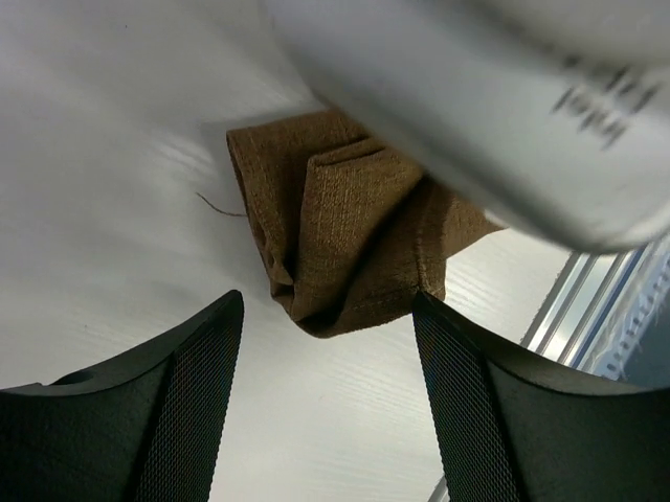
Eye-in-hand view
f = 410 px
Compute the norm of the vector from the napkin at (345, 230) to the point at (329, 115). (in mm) 44 mm
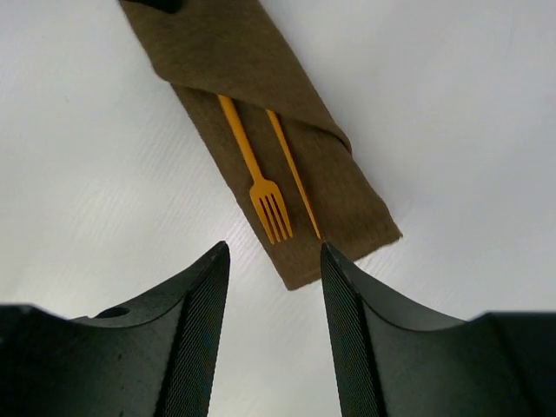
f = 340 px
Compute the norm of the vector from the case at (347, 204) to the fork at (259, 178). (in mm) 66 mm
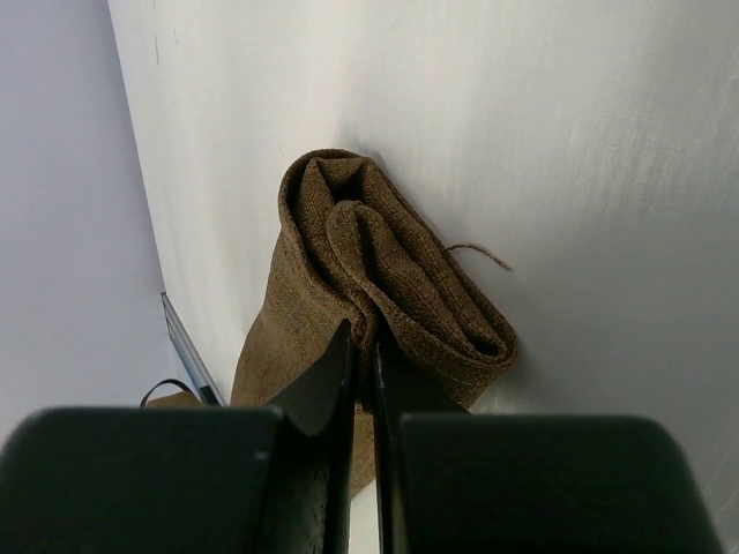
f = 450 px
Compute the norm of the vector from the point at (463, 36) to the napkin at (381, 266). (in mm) 60 mm
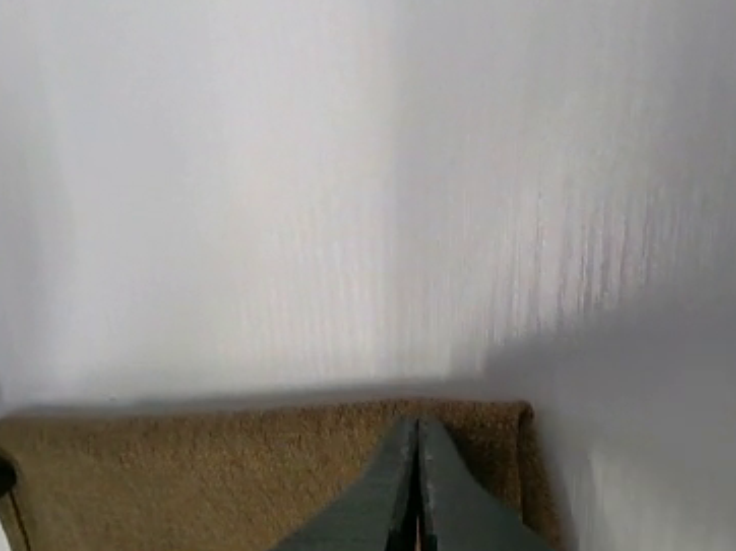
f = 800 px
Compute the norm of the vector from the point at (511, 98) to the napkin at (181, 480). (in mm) 138 mm
